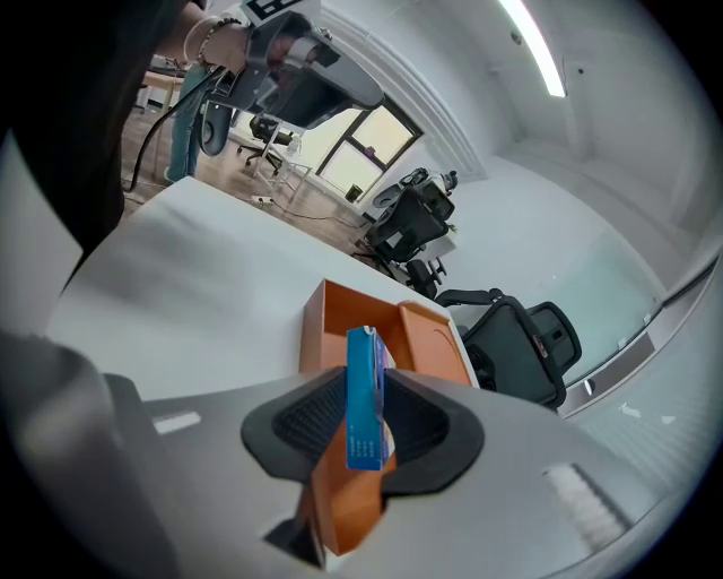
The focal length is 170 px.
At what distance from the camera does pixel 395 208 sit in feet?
4.95

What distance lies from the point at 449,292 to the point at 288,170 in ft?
8.89

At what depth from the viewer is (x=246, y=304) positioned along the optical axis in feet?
0.61

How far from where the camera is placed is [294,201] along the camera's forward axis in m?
1.79

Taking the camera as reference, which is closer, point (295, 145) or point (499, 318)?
point (499, 318)

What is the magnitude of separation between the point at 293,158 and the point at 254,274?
5.910 ft

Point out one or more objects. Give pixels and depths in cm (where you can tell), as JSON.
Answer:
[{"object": "orange box", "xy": [338, 329], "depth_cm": 25.2}, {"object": "bandage box", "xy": [364, 395]}]

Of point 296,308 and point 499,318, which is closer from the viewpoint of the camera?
point 296,308

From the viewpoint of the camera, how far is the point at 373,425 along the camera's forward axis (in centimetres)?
8.3

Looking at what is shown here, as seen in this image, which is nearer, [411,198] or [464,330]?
[464,330]

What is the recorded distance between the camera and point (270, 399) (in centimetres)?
6.2

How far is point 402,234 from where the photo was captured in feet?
5.08

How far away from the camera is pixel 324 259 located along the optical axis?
1.090 feet

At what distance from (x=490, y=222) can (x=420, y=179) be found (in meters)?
1.17

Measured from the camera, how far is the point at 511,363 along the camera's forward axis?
558mm

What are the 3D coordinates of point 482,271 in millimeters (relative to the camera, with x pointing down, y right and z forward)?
(-161, 1438, 1813)

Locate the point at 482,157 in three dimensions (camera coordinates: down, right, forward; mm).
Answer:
(-2179, 2030, 2140)

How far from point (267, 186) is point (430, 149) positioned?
253.1 centimetres
